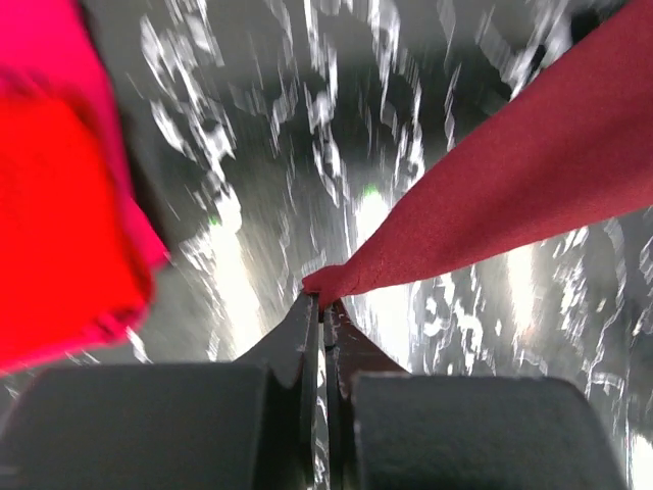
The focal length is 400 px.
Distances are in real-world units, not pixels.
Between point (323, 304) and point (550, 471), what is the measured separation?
10.0cm

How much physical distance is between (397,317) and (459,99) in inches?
7.49

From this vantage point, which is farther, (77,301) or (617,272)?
(617,272)

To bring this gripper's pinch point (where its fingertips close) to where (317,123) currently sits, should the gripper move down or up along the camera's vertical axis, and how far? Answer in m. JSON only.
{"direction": "up", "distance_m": 0.118}

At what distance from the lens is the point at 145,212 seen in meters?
0.311

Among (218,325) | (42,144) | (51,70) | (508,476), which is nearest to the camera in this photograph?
(508,476)

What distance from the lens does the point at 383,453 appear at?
0.098 feet

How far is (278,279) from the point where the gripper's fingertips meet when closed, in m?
0.189

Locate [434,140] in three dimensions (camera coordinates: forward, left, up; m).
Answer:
(0.324, -0.087, 0.088)

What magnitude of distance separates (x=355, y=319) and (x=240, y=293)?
10.2cm

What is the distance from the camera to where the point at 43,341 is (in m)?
0.276

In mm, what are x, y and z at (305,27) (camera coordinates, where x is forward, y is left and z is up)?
(296, 17, 166)

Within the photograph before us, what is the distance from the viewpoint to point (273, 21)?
0.293 meters

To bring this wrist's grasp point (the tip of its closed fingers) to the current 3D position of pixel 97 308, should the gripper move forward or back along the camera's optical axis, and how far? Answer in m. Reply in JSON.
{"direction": "forward", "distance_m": 0.113}

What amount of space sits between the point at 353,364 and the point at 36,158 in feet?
0.862

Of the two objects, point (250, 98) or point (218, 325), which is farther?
point (218, 325)

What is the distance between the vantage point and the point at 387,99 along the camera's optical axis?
31.3 cm

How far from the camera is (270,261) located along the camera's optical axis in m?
0.330

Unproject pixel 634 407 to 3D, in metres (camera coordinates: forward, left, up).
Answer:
(0.402, -0.313, -0.162)

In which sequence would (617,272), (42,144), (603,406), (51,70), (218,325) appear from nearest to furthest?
(42,144), (51,70), (218,325), (617,272), (603,406)

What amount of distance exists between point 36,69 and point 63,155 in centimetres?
7.0

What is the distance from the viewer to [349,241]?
0.334 metres

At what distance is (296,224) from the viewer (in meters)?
0.326

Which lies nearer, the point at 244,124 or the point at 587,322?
the point at 244,124

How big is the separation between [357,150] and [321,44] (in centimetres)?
8.4

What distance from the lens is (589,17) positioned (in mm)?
317

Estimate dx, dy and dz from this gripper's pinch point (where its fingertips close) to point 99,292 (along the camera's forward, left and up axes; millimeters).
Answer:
(109, 148, -9)
